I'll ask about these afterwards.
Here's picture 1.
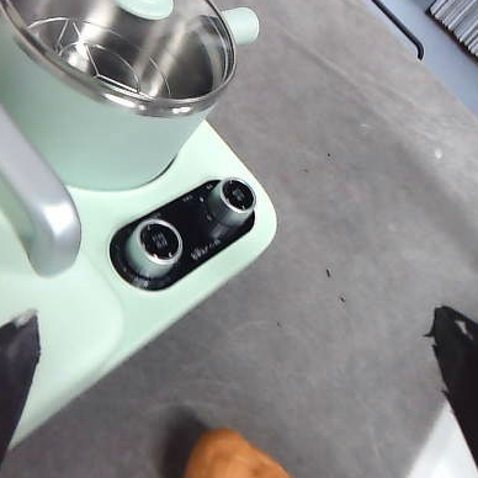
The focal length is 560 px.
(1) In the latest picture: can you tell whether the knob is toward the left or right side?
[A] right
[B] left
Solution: B
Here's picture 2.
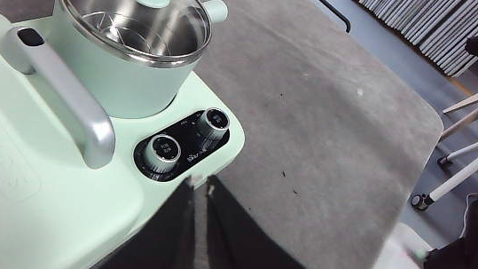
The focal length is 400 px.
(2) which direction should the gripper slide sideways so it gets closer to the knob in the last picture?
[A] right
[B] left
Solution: B
